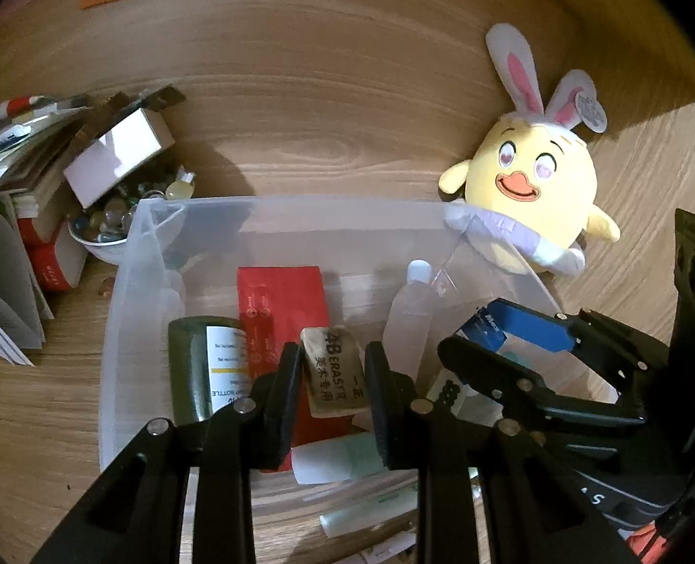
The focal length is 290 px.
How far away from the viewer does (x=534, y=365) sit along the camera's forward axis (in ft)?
0.56

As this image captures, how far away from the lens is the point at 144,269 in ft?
0.41

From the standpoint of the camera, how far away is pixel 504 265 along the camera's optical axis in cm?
21.0

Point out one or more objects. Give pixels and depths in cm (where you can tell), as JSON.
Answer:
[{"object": "red packet", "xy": [281, 303], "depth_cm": 17.3}, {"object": "small cardboard box", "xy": [117, 151], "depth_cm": 12.7}, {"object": "white label", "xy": [227, 364], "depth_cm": 11.7}, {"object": "clear plastic bin", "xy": [146, 237]}]

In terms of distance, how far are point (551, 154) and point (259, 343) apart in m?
0.30

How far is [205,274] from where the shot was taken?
0.19m

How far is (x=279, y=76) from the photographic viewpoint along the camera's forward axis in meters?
0.19

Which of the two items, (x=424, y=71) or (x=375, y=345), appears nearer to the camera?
(x=375, y=345)

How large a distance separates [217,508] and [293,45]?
274 millimetres

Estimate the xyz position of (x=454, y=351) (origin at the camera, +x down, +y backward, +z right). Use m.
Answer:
(0.033, -0.130, 0.051)

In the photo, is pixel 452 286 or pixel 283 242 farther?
pixel 452 286

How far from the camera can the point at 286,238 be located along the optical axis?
0.616 ft

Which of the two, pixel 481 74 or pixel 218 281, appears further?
pixel 481 74

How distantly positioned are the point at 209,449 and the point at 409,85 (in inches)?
12.18

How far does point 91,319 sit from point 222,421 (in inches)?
6.87

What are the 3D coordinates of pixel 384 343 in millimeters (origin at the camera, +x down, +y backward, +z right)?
(42, -197, 26)

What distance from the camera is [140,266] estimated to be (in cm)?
11.7

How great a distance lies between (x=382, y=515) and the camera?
11.7cm
